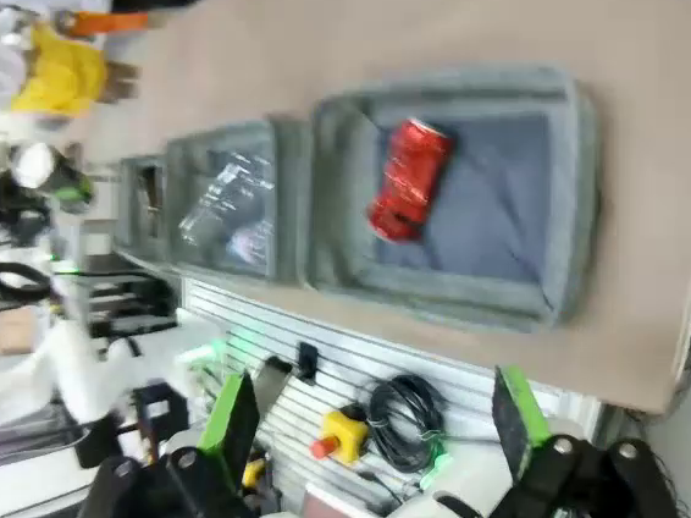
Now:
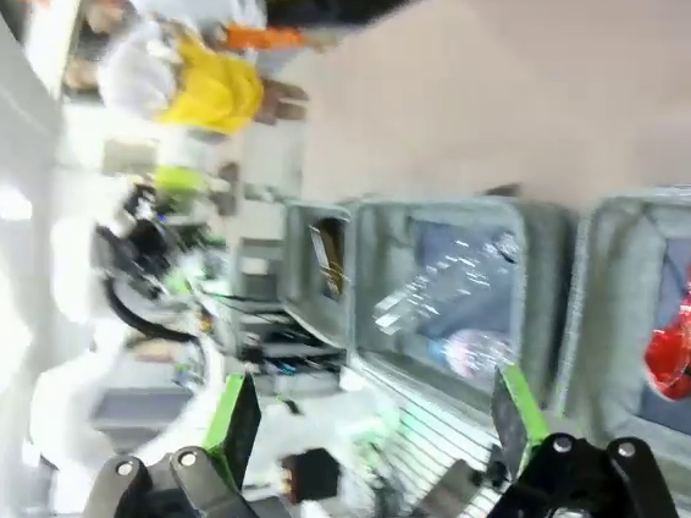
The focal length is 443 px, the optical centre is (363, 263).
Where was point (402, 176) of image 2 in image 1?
[207, 122]
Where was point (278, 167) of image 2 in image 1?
[117, 144]
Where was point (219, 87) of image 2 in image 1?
[65, 71]
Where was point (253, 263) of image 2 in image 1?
[95, 240]
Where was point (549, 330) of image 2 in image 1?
[300, 206]
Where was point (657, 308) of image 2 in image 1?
[380, 180]
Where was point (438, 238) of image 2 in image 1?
[232, 165]
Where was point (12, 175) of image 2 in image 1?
out of view
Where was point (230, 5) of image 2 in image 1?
out of view
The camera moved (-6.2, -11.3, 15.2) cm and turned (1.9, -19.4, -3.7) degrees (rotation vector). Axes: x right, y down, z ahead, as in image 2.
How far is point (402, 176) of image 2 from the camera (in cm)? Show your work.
Match in image 1: (207, 122)
Lens distortion: too large to triangulate
Estimated depth: about 67.8 cm
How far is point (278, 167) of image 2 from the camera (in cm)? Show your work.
Match in image 1: (117, 144)
Lens distortion: too large to triangulate
Estimated depth: about 230.2 cm
